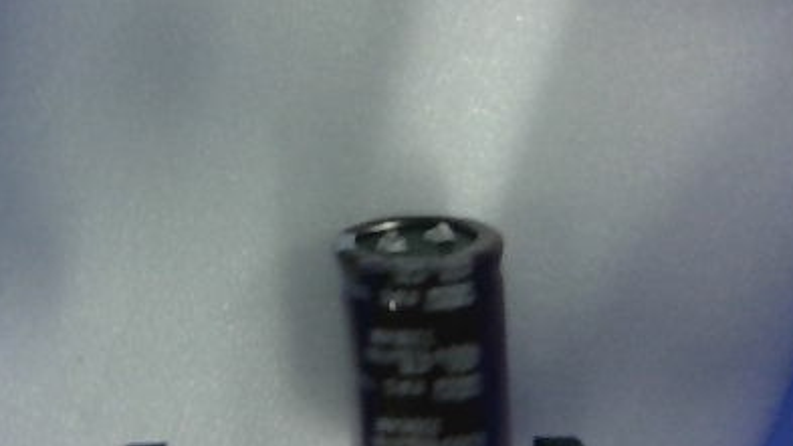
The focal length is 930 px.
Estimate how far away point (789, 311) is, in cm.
21.0
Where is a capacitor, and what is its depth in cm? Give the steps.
Pixel: (420, 273)
Edge pixels: (357, 377), (504, 371)
Span in the image = sqrt((504 - 357)^2 + (377 - 371)^2) = 147 px
Real span: about 2.8 cm
Distance from the camera = focal length * real span / span in the image = 930 * 2.8 / 147 = 17.7 cm
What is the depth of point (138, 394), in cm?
21.6
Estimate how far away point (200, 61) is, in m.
0.199
